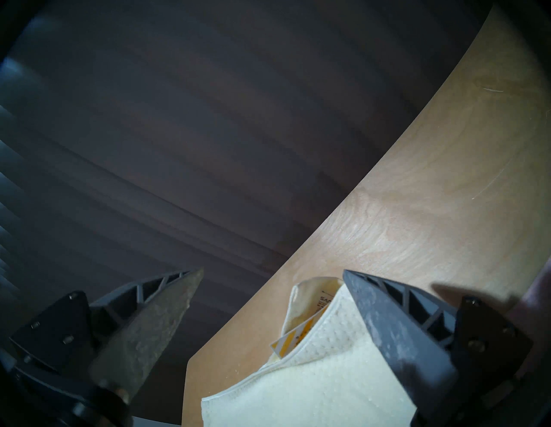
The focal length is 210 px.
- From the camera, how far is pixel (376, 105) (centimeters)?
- 74.6 cm
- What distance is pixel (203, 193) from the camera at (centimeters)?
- 88.0 cm
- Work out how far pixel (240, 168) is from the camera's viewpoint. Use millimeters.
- 838 mm
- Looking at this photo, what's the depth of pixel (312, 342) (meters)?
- 0.194 m
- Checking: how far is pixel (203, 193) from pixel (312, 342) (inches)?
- 31.1 in
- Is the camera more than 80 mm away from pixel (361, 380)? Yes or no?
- yes
